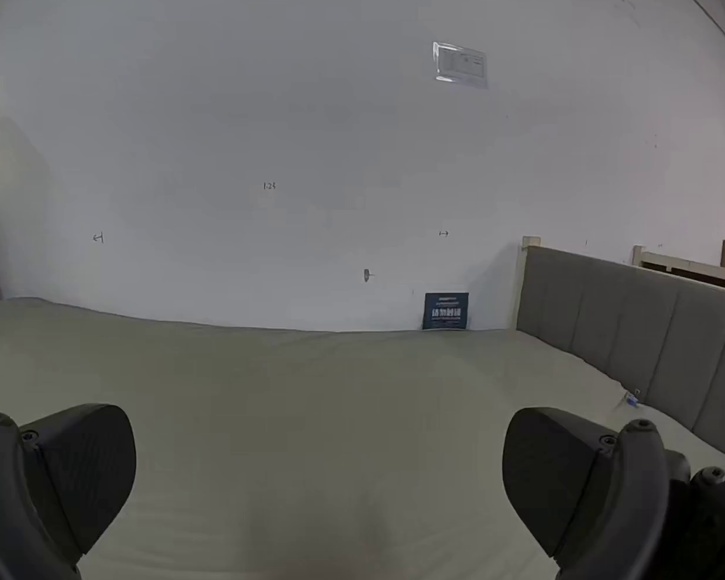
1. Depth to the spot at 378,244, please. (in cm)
Roughly 112.1cm from the viewpoint.
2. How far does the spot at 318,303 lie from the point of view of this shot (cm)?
That's 112.8cm.
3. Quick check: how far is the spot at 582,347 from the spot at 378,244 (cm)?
I get 72.6cm.
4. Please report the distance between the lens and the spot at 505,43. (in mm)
Roughly 1022mm from the viewpoint.
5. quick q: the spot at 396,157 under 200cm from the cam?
Yes.
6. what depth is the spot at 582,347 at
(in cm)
I'd estimate 81.7cm.
